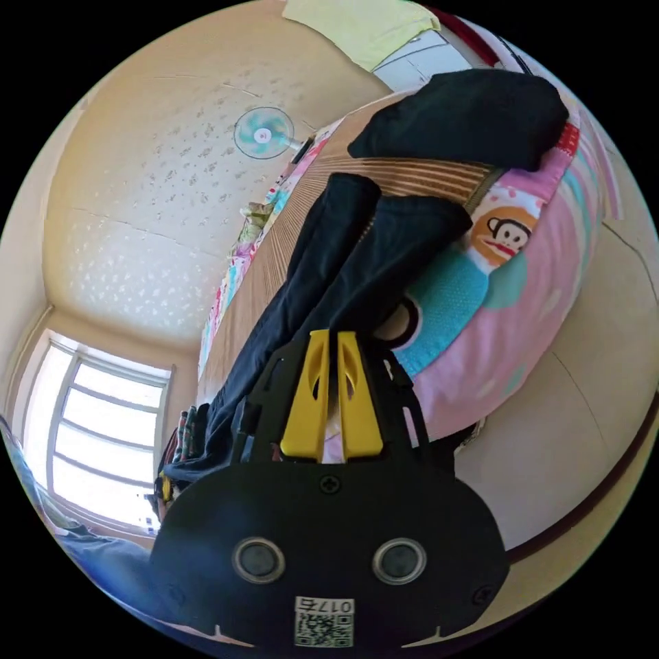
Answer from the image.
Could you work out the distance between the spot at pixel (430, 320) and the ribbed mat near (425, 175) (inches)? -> 7.7 inches
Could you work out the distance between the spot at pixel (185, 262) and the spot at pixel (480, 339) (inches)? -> 78.9 inches
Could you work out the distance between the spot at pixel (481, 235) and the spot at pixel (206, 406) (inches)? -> 42.2 inches
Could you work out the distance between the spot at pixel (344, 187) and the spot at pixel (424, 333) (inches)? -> 9.5 inches
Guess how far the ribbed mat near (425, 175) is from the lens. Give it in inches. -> 6.9 inches
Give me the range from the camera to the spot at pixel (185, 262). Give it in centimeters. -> 136.9 centimeters
